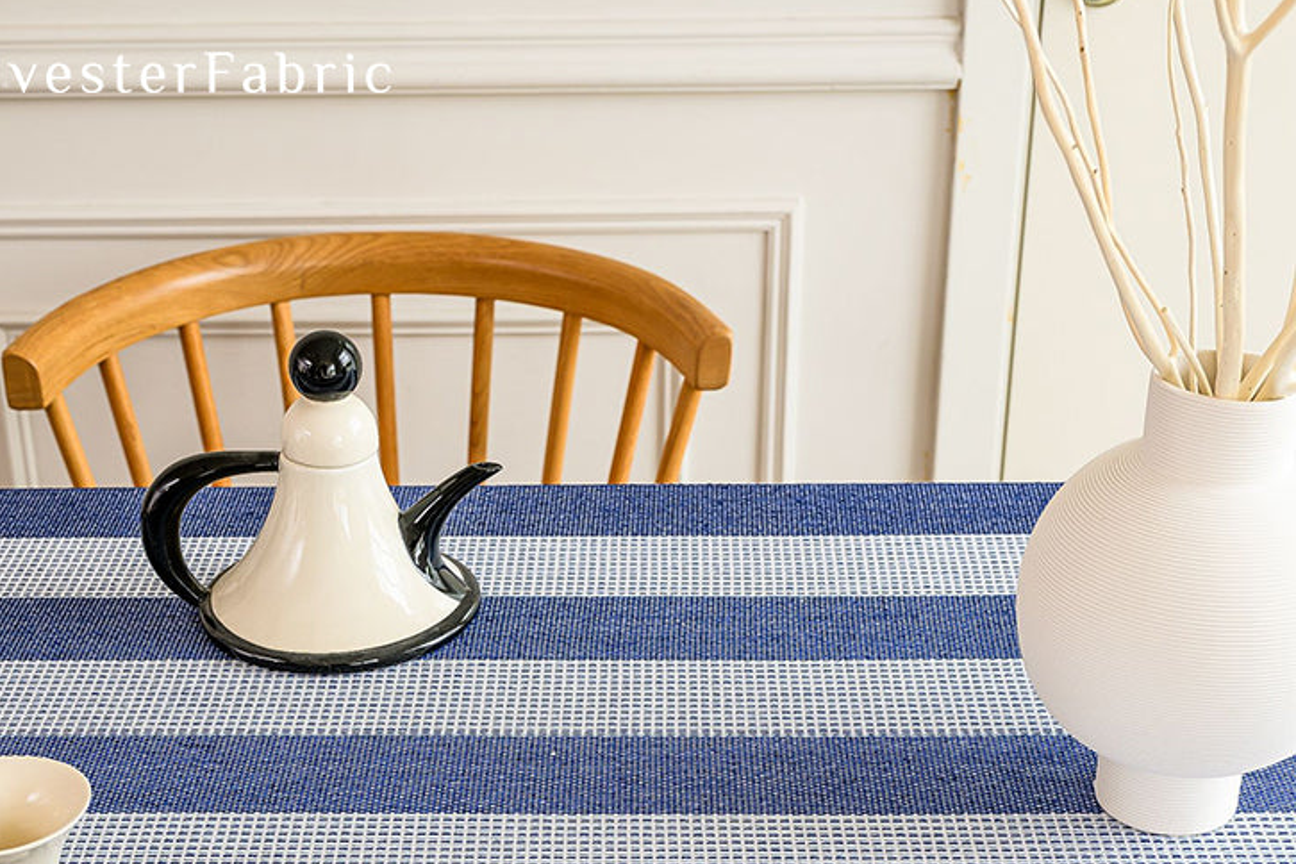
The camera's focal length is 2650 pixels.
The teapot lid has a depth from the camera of 5 ft.
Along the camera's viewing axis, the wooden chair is 6 ft out.
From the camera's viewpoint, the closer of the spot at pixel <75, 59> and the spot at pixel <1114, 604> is the spot at pixel <1114, 604>.
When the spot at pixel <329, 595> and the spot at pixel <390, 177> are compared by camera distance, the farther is the spot at pixel <390, 177>.
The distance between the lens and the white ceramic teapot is 5 ft.
